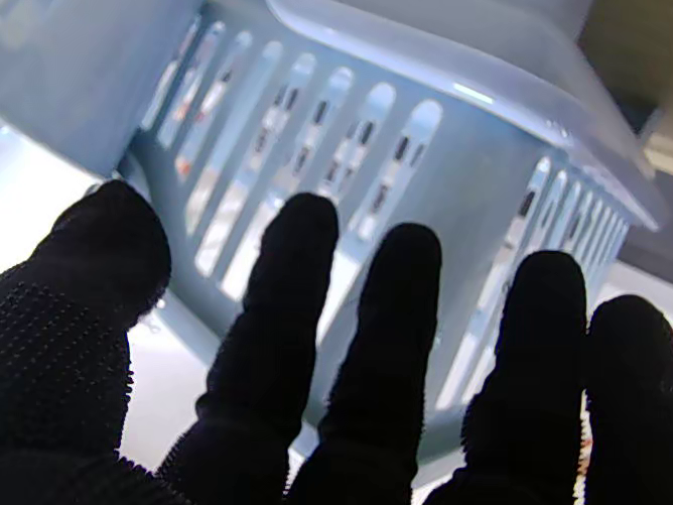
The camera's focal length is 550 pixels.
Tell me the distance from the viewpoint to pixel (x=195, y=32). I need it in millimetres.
Approximately 257 millimetres.

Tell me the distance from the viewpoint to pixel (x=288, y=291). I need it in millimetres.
Approximately 124 millimetres.

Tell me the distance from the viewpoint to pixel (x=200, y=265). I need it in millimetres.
Approximately 232 millimetres.

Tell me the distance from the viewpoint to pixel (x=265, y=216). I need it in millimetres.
Approximately 218 millimetres.

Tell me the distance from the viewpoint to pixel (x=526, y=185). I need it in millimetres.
Approximately 193 millimetres.

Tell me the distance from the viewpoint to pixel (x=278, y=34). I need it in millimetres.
Approximately 230 millimetres.

